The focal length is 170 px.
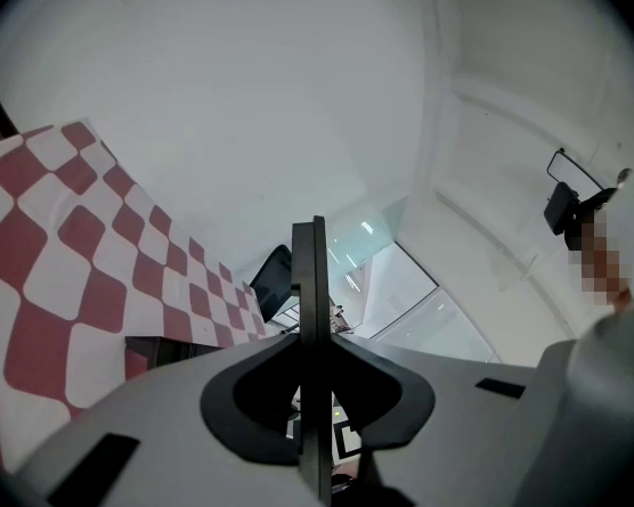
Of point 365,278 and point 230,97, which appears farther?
point 365,278

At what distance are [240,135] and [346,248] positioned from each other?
1511mm

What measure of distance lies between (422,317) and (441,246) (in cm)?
104.5

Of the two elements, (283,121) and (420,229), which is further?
(420,229)

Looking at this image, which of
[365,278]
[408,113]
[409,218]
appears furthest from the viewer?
[365,278]

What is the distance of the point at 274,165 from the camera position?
3.169 feet

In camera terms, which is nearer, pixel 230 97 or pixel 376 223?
pixel 230 97

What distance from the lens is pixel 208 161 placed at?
755 millimetres

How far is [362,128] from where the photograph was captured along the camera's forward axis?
1.016 meters

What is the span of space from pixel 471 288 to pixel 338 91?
8.435 ft

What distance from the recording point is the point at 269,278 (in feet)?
3.588

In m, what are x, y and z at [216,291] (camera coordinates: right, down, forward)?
(-0.290, 0.110, 0.447)

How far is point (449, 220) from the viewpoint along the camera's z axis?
2.283m

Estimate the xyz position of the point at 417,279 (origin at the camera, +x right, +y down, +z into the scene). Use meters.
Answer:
(1.472, 0.388, 2.302)

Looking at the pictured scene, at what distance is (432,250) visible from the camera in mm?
2166

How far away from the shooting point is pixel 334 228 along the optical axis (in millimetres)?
1658

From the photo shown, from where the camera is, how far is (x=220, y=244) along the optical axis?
46.32 inches

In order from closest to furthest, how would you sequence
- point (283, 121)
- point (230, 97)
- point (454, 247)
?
point (230, 97) < point (283, 121) < point (454, 247)

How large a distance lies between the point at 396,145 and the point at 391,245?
1534 millimetres

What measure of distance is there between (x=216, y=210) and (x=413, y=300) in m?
2.751

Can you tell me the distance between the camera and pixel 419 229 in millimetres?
2347

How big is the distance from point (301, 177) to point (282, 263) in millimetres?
608

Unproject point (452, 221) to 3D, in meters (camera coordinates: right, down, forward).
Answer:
(2.106, -0.486, 2.267)
